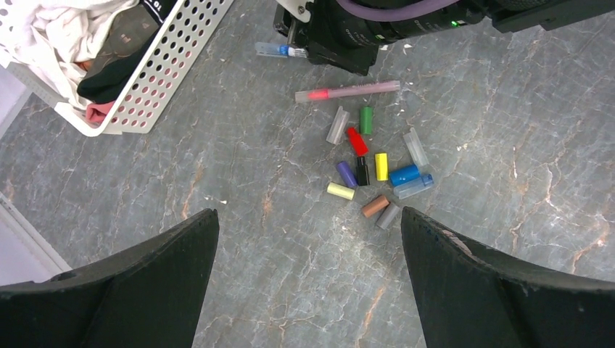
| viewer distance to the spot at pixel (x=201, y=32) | 375 mm |
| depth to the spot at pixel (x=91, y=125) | 335 mm |
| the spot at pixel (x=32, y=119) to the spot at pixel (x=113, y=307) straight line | 528 mm |
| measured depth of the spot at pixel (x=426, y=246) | 115 mm |
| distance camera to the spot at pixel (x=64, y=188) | 440 mm |
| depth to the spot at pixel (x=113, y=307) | 71 mm |
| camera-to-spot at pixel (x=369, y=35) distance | 231 mm |
